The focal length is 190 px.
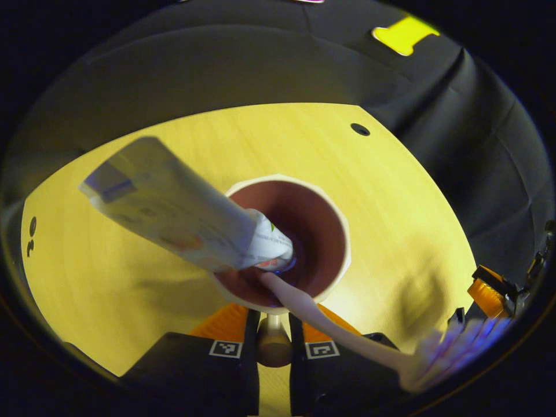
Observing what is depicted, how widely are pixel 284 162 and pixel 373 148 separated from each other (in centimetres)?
19.9

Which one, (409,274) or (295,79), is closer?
(409,274)

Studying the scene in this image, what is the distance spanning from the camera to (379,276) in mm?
209

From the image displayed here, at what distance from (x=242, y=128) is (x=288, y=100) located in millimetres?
149

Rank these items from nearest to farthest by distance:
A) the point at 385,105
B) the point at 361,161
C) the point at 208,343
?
the point at 208,343
the point at 361,161
the point at 385,105

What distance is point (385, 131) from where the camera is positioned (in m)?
0.381

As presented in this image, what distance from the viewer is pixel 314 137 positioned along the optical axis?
1.026 feet

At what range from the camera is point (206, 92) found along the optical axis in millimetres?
239

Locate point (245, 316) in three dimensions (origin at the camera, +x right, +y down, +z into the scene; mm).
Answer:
(-20, 75, 95)

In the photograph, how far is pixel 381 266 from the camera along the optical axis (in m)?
0.217

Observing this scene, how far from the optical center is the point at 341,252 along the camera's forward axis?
94mm

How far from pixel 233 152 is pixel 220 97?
0.440 feet

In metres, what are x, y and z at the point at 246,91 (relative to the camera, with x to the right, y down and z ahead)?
(-0.058, -0.247, 0.278)

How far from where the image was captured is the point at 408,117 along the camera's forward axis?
47.3 cm

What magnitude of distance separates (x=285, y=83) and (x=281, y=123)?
101 millimetres

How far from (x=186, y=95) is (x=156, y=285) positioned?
0.321m

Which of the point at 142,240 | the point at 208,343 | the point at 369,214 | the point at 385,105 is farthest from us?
the point at 385,105

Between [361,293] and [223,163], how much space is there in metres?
0.276

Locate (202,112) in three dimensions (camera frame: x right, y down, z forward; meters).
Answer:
(-0.145, -0.212, 0.294)

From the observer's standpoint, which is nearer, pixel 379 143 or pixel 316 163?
pixel 316 163

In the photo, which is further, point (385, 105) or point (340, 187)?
point (385, 105)

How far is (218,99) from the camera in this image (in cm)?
27.3

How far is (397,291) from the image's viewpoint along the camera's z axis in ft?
0.645
